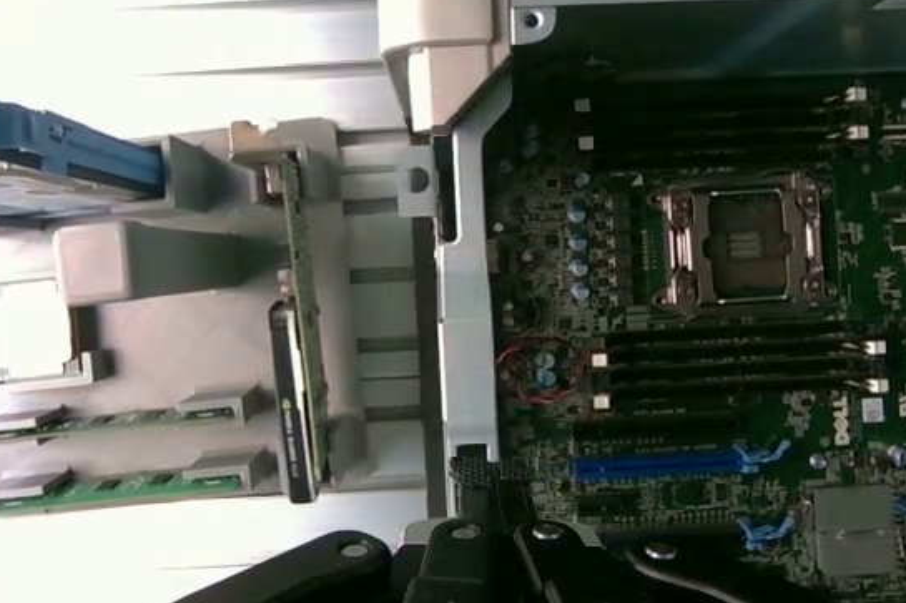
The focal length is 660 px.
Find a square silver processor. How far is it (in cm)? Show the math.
Pixel: (743, 235)
Opposite edges: (668, 249), (819, 238)
Size in the image = √((819 - 668)² + (249 - 238)²) = 151 px
Actual size ≈ 8.3 cm
Distance = focal length × actual size / size in the image = 660 × 8.3 / 151 = 36.3 cm
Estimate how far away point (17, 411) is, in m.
0.364
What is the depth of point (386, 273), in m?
0.374
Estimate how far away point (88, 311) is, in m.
0.367
